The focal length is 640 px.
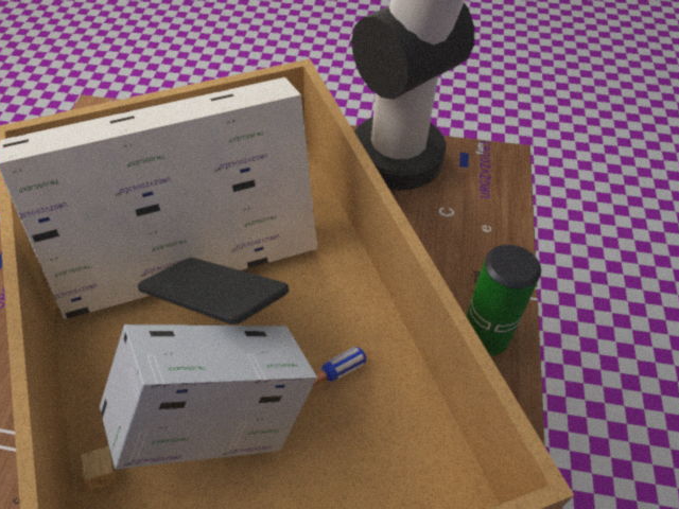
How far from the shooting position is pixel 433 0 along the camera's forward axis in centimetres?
66.3

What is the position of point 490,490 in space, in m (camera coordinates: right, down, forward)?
(0.142, 0.223, 0.618)

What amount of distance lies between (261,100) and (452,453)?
0.401 meters

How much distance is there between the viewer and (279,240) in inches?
29.48

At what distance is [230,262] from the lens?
74.1cm

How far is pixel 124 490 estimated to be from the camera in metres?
0.602

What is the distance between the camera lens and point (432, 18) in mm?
684

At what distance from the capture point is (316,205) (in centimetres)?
84.1

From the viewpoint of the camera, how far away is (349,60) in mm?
2076

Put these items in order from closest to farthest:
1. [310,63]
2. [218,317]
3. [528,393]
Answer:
[218,317] < [528,393] < [310,63]

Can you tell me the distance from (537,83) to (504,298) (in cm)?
157.8

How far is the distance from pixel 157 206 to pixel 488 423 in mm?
391

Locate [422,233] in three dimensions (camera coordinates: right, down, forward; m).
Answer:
(0.104, -0.026, 0.820)

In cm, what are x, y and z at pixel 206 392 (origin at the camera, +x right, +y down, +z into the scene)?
(-10.9, 11.3, 52.2)

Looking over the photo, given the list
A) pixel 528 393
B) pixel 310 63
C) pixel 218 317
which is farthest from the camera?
pixel 310 63

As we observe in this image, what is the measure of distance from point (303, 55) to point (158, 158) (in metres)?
1.550

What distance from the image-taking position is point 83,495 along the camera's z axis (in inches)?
23.53

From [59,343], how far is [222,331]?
23.9cm

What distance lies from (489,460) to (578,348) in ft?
2.991

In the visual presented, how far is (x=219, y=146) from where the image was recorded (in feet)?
2.157

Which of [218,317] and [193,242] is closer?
[218,317]

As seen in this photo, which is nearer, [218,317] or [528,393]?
[218,317]
